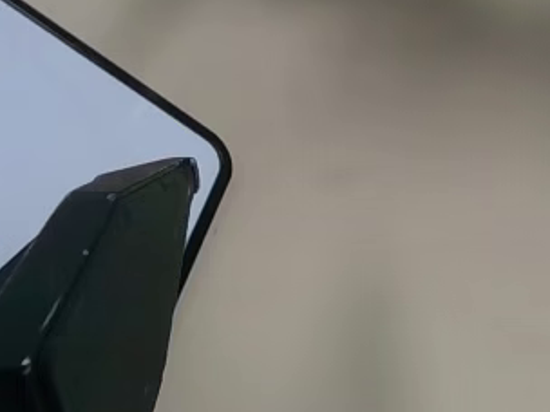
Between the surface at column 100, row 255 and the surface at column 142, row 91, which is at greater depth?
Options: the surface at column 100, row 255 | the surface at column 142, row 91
the surface at column 142, row 91
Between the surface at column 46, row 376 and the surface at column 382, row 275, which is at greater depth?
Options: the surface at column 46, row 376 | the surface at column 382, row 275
the surface at column 382, row 275
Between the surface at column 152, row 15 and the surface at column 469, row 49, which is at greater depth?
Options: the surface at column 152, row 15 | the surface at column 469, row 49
the surface at column 152, row 15
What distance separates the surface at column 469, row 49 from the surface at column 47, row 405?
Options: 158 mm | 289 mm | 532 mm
289 mm
